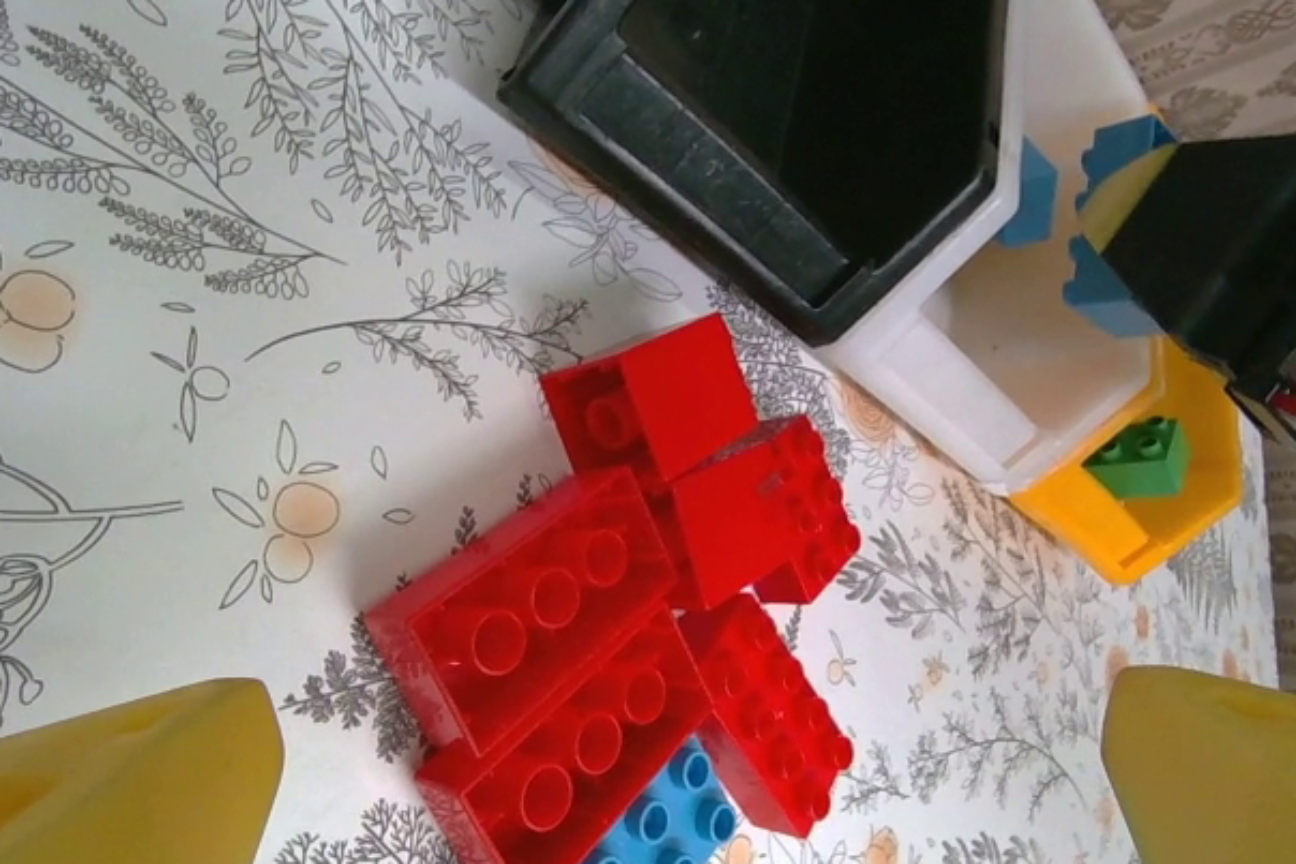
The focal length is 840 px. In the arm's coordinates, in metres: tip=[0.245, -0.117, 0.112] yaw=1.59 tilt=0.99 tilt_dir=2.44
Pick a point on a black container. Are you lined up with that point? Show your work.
Black container: at (797, 61)
Going straight down, the gripper lands at: (322, 665)
Gap right in the picture ≈ 0.153 m
Gap up in the picture ≈ 0.205 m
Picture right, in the arm's axes = (cos(yaw), sin(yaw)) = (cos(1.59), sin(1.59)) = (-0.019, 1.000)
Picture up, in the arm's axes = (-sin(yaw), cos(yaw)) = (-1.000, -0.019)
Move = gap right * picture right + gap up * picture up = 0.153 * (-0.019, 1.000) + 0.205 * (-1.000, -0.019) = (-0.208, 0.149) m
Target = tip + move = (0.245, -0.117) + (-0.208, 0.149) = (0.037, 0.032) m
Distance to move = sqrt((-0.208)^2 + 0.149^2) = 0.256 m
Lined up (within 0.02 m)? 0.256 >= 0.02, so no
